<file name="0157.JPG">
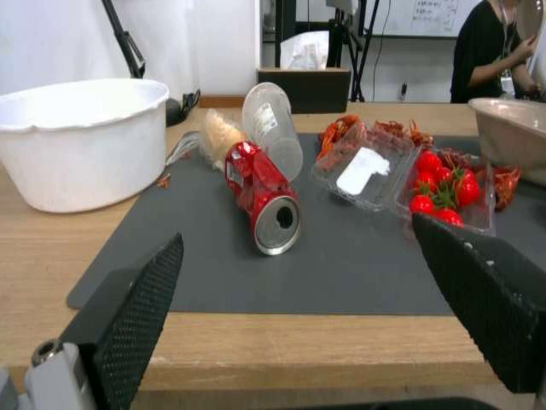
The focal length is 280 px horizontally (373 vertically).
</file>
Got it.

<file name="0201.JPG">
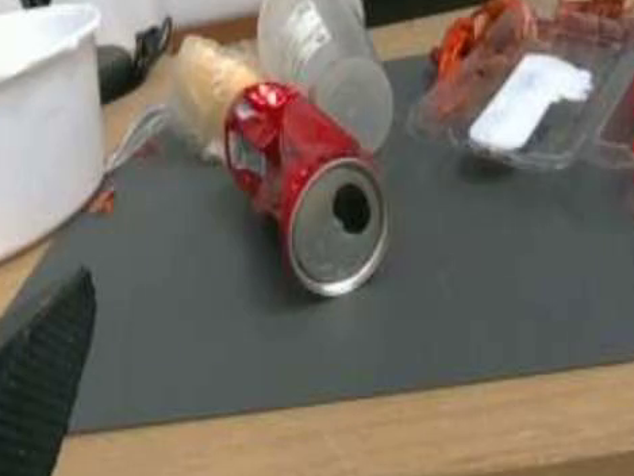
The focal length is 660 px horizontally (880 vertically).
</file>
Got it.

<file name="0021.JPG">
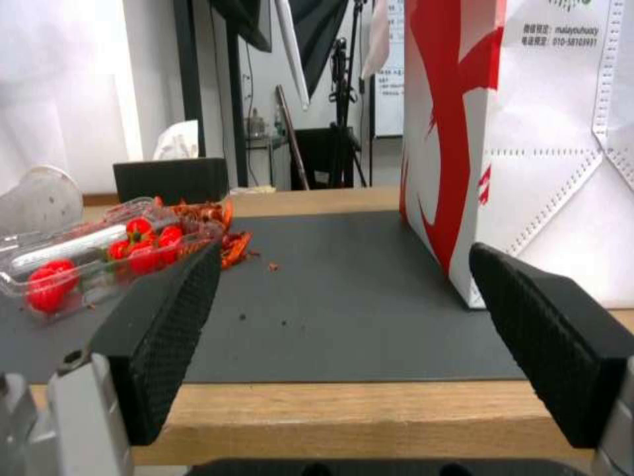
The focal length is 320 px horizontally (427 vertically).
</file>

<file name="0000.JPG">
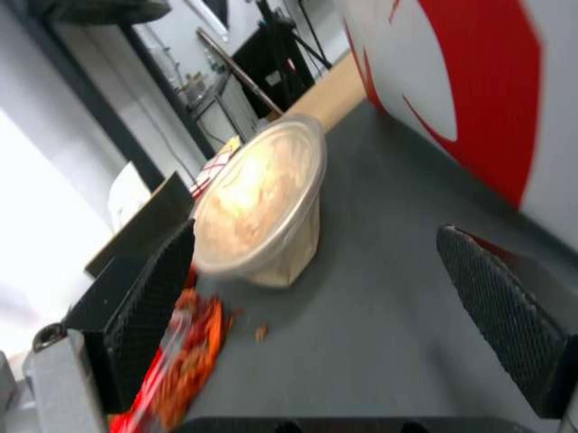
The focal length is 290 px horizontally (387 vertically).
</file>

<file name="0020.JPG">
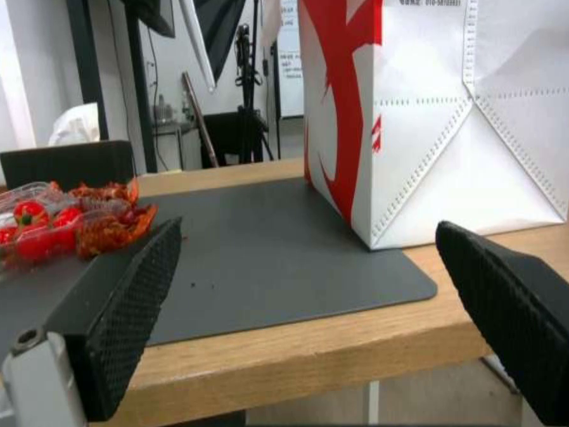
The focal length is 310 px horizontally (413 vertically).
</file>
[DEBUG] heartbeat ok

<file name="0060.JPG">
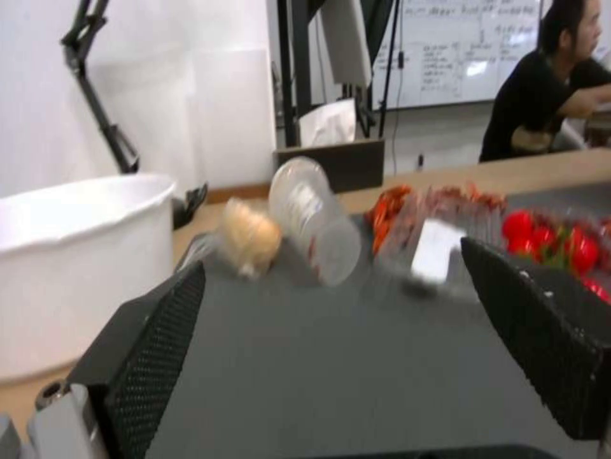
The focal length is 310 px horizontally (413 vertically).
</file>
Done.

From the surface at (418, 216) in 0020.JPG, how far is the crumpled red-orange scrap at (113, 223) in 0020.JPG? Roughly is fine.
32 cm
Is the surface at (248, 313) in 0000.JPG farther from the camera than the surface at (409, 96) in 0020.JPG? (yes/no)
yes
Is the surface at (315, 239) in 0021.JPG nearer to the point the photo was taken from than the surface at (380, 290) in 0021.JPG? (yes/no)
no
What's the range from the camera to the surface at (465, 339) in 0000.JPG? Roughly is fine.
15 cm
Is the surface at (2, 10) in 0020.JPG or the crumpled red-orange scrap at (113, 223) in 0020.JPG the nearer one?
the crumpled red-orange scrap at (113, 223) in 0020.JPG
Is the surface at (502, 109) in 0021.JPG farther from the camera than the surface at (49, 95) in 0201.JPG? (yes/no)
no
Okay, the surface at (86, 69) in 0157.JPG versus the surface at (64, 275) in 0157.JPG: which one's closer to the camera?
the surface at (64, 275) in 0157.JPG
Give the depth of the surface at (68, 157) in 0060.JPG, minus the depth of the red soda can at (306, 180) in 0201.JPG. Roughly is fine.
36 cm
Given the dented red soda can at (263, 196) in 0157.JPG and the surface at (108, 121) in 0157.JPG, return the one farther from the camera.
the surface at (108, 121) in 0157.JPG
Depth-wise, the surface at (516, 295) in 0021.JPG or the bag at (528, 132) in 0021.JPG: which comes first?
the surface at (516, 295) in 0021.JPG
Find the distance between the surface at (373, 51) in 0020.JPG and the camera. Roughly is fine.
22 cm
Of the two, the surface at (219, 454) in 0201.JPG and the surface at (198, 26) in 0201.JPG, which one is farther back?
the surface at (198, 26) in 0201.JPG
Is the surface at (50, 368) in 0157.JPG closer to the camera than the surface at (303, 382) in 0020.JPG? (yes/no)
yes
